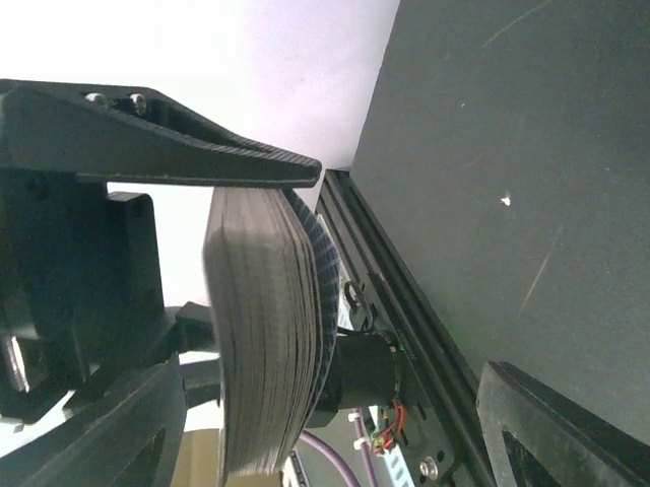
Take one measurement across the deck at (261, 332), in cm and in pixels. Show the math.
Physical size ≈ 2.2 cm
Opposite edges: (216, 335), (323, 328)
Size in pixels = √((323 - 216)² + (335 - 328)²) = 107 px
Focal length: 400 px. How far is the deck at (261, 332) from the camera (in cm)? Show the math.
Distance from the camera = focal length × physical size / size in pixels = 400 × 2.2 / 107 = 8.2 cm
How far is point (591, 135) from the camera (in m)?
0.201
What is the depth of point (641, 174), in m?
0.178
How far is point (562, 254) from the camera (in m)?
0.215
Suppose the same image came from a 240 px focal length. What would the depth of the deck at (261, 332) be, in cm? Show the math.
Distance from the camera = focal length × physical size / size in pixels = 240 × 2.2 / 107 = 4.9 cm
